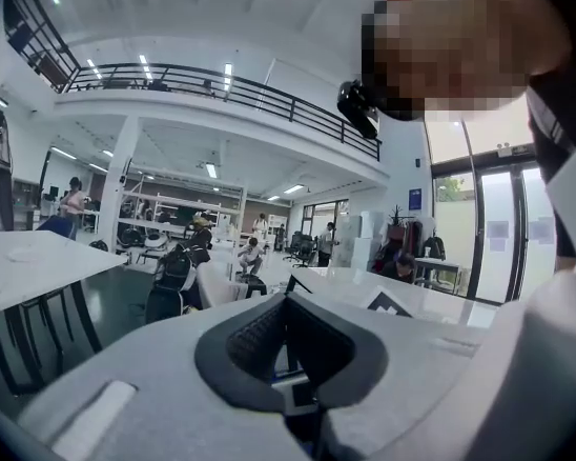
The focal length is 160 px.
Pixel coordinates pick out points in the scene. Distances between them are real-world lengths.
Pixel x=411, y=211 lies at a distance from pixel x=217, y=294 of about 3.8 m.
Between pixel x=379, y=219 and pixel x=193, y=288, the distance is 4.0 m.
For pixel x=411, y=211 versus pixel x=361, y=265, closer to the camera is pixel x=411, y=211.
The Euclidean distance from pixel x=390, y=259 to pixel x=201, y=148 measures 5.1 m.
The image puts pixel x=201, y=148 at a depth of 3.4 m.
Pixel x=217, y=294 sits 0.7 m from the camera.
